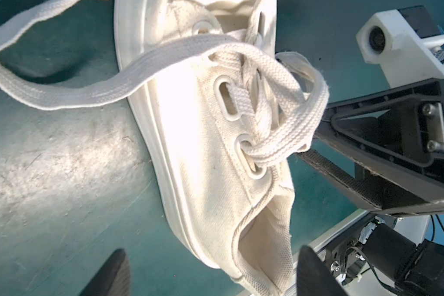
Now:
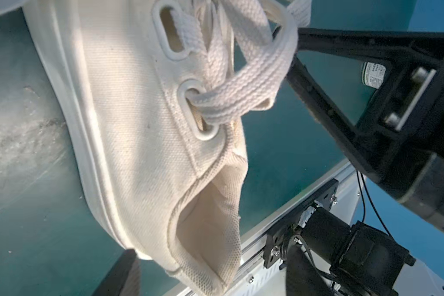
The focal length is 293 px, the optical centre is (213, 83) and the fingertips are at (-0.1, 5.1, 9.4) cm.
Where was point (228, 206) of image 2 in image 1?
[280, 226]
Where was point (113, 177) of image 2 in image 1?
[189, 204]
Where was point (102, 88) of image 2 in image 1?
[179, 140]
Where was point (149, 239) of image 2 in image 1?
[217, 251]
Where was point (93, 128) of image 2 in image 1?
[173, 168]
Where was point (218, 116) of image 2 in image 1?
[266, 161]
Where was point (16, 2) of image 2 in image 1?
[123, 94]
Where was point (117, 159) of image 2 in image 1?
[192, 191]
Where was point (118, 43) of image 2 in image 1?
[190, 109]
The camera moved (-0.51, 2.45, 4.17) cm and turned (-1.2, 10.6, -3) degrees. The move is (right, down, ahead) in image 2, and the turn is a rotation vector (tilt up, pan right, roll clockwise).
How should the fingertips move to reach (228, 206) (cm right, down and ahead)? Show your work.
Match in image 1: (280, 226)
Lens distortion: small, but non-square pixels can throw off triangulation
Depth by eye ~ 16.4 cm
Right of the camera ~ 0.8 cm
Down from the camera ~ 6.4 cm
Offset = (right, down, depth) - fingertips = (0.8, 6.4, 16.4) - (-0.1, 5.1, 9.4) = (0.9, 1.3, 7.0) cm
Would closing now pinch that exact spot? no
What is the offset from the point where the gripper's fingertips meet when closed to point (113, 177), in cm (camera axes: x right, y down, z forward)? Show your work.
Match in image 1: (189, 204)
Lens distortion: small, but non-square pixels can throw off triangulation
Depth by eye ~ 13.9 cm
Right of the camera ~ -4.7 cm
Down from the camera ~ 4.2 cm
Offset = (right, down, depth) - fingertips = (-4.7, 4.2, 13.9) - (-0.1, 5.1, 9.4) = (-4.6, -0.9, 4.5) cm
Would closing now pinch that exact spot? no
